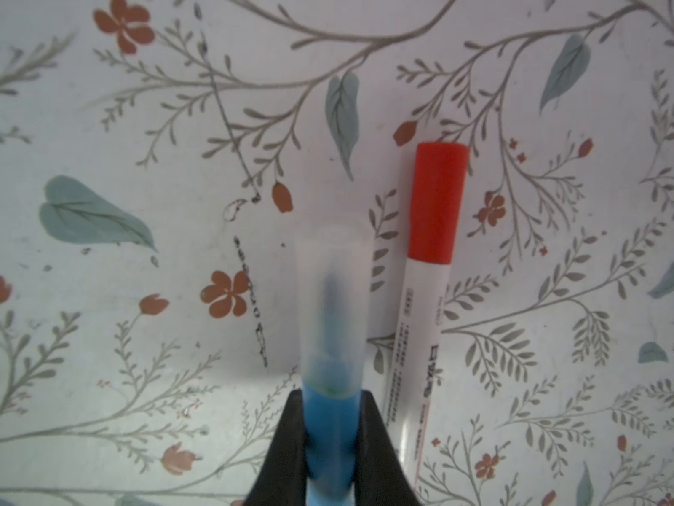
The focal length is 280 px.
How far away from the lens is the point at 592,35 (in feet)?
0.378

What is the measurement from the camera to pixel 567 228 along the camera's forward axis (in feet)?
0.418

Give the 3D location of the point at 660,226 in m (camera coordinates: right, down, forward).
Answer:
(0.157, -0.012, 0.140)

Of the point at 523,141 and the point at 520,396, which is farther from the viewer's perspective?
the point at 520,396

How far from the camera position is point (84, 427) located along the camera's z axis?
9.4 centimetres

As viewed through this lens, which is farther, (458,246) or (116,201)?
(458,246)

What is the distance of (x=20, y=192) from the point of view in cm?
8.0

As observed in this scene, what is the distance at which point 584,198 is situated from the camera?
12.7 cm

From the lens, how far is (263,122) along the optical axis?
0.302ft

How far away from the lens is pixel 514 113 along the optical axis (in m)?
0.113

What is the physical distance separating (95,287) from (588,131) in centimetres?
19.7

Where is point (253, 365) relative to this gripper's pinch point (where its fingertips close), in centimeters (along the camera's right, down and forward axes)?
(-2.8, -0.9, 0.9)

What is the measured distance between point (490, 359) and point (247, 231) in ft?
0.381

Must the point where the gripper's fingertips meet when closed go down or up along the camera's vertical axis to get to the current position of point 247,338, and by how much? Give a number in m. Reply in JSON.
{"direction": "up", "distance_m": 0.019}

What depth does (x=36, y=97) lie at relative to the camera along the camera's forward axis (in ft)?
0.254

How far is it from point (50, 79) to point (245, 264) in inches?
2.88

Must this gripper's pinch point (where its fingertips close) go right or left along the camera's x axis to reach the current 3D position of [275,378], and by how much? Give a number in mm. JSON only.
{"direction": "left", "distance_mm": 21}

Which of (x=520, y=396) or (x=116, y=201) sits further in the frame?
(x=520, y=396)

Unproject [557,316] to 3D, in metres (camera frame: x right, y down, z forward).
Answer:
(0.102, 0.027, 0.134)

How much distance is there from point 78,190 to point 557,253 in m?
0.184

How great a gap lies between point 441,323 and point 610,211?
0.335 feet

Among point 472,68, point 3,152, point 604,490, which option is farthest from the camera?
point 604,490

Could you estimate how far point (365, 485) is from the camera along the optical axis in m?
0.063

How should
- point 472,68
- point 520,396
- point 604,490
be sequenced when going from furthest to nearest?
point 604,490 → point 520,396 → point 472,68

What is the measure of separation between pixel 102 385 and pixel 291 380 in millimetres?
63

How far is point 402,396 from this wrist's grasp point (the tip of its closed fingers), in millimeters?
28

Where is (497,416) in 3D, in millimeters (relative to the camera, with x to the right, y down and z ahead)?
(75, 71, 135)
